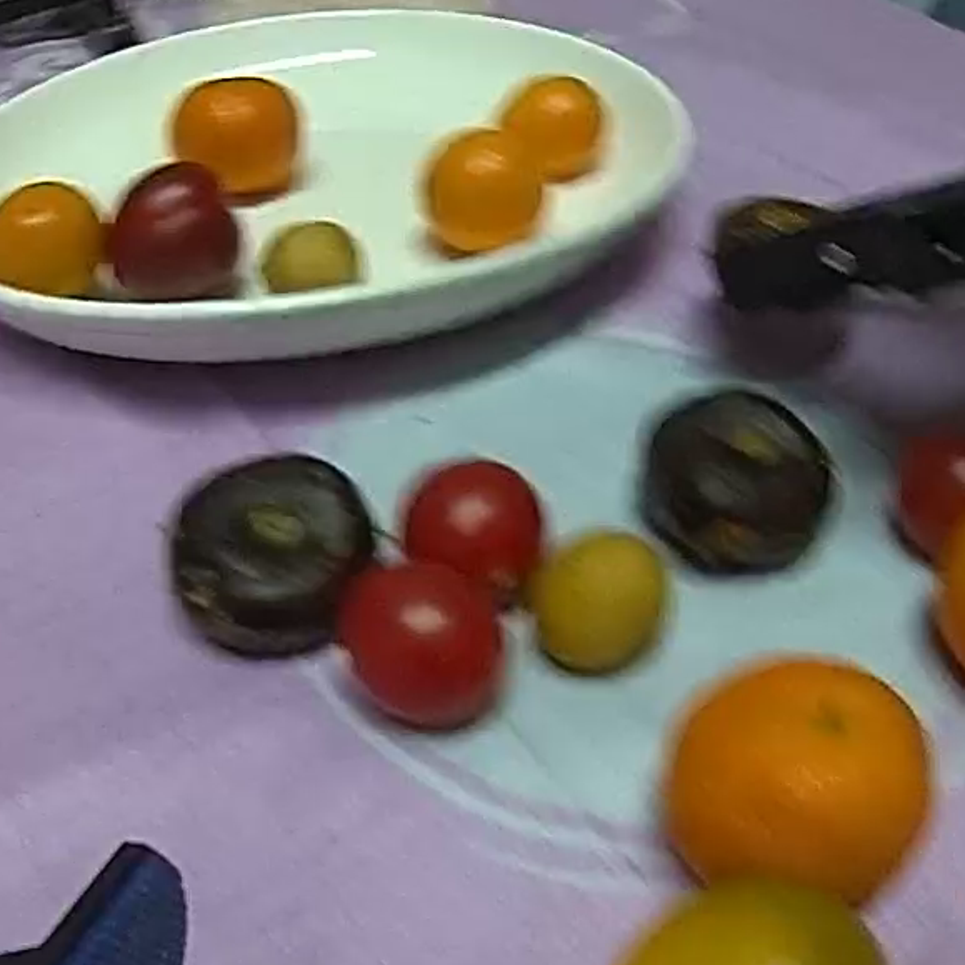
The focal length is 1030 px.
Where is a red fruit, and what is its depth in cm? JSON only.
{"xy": [475, 515], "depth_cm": 18.9}
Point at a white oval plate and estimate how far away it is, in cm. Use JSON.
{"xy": [382, 85], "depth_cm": 37.9}
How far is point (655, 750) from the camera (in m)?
0.181
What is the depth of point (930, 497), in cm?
21.0
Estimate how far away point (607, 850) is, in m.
0.166
